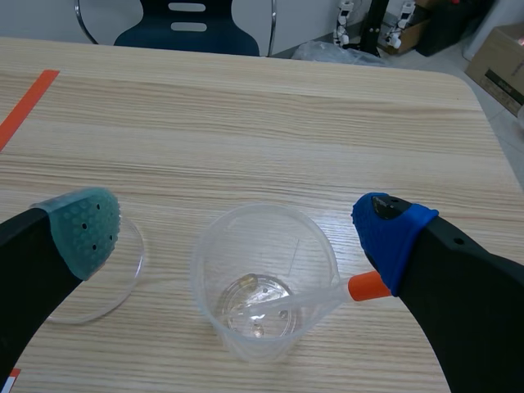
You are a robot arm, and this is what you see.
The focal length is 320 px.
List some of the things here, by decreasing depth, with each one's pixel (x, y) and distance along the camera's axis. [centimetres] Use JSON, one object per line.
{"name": "cardboard box", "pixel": [410, 37], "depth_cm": 173.0}
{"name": "cardboard box", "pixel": [498, 66], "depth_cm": 157.3}
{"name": "clear plastic bag", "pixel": [313, 51], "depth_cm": 153.9}
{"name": "dark blue chair", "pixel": [221, 34], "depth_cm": 97.0}
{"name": "clear plastic cup", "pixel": [259, 253], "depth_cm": 27.1}
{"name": "clear plastic cup", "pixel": [105, 291], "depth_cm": 24.4}

